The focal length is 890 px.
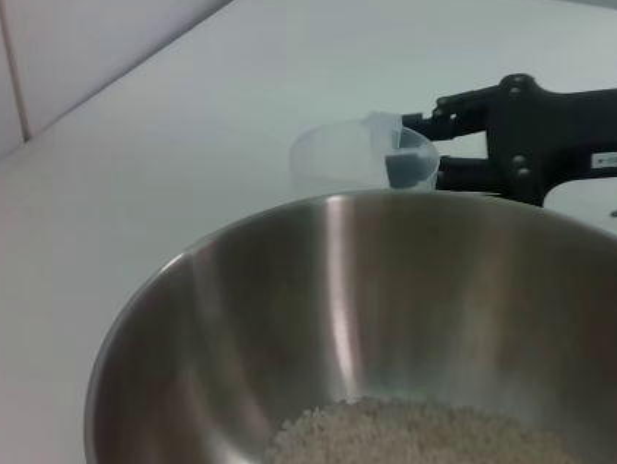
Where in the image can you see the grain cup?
(345,160)

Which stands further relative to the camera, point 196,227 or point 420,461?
point 196,227

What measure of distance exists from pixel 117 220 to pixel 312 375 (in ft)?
0.589

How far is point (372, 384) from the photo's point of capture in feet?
1.282

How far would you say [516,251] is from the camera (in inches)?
14.66

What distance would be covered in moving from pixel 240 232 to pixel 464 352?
0.113 metres

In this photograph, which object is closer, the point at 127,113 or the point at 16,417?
the point at 16,417

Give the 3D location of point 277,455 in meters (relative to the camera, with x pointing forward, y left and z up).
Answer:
(0.363, 0.013, -0.091)

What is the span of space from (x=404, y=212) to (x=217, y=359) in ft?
0.330

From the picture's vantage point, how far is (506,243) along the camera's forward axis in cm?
37.4

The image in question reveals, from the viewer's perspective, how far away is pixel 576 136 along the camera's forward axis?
41.9cm

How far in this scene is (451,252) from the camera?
0.382 metres

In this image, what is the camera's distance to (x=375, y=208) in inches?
14.91

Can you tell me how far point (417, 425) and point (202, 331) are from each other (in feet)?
0.340

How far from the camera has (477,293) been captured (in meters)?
0.382

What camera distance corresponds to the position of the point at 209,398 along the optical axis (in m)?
0.349

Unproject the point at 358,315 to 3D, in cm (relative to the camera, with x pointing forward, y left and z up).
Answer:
(38.9, -2.2, -3.7)

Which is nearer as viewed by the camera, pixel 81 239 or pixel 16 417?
pixel 16 417
